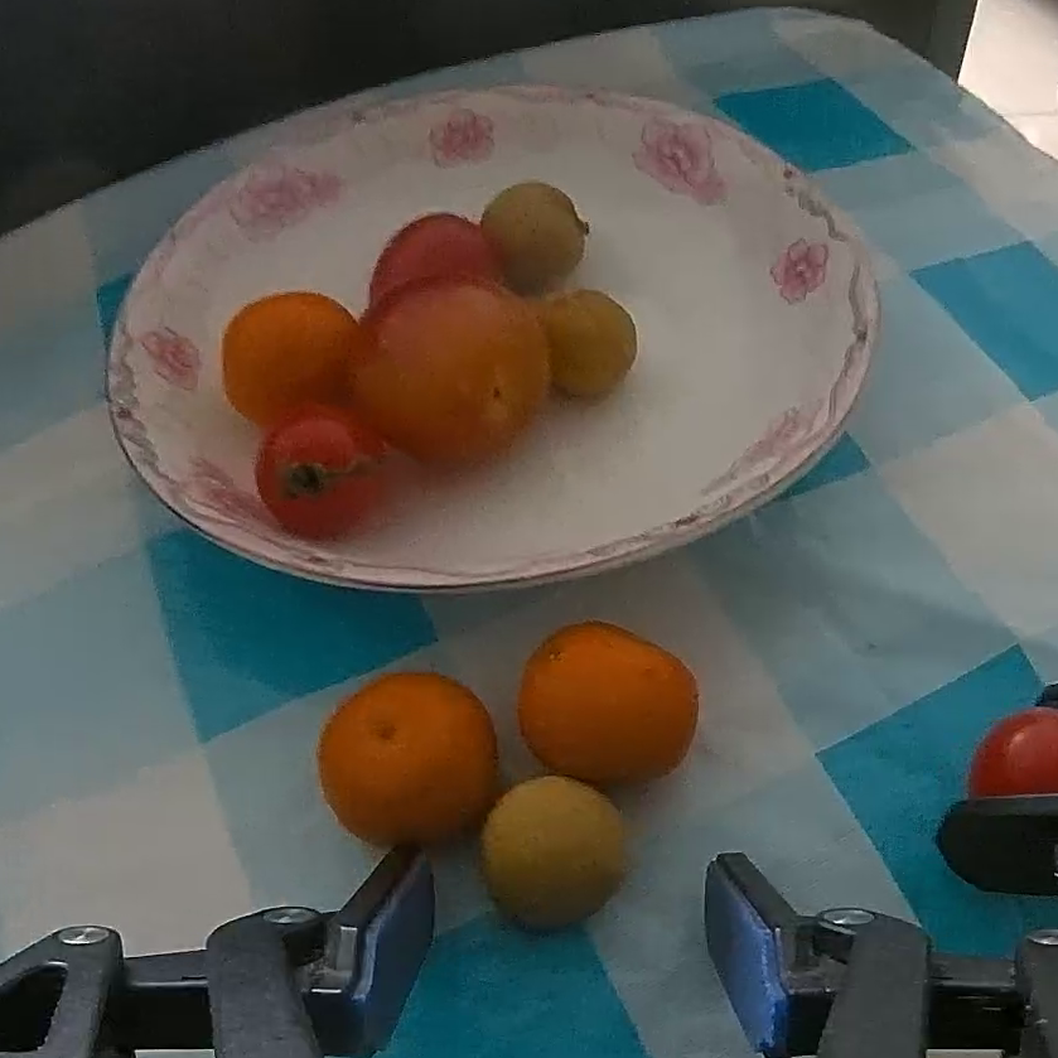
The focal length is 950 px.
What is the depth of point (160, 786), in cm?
18.1
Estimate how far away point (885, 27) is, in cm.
35.8
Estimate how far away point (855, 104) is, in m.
0.304
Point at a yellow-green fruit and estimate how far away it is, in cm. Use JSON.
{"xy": [552, 851], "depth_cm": 15.6}
